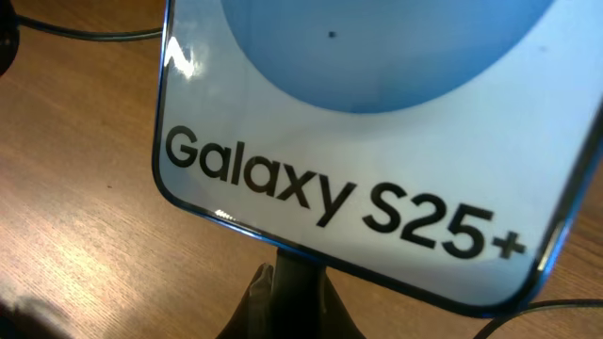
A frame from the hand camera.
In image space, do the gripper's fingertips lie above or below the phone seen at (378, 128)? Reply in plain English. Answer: In the image, the gripper's fingertips are below the phone seen at (378, 128).
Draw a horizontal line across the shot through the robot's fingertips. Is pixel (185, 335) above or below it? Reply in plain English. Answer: In the shot, pixel (185, 335) is below the robot's fingertips.
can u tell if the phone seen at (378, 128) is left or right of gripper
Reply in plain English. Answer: The phone seen at (378, 128) is positioned to the gripper's right.
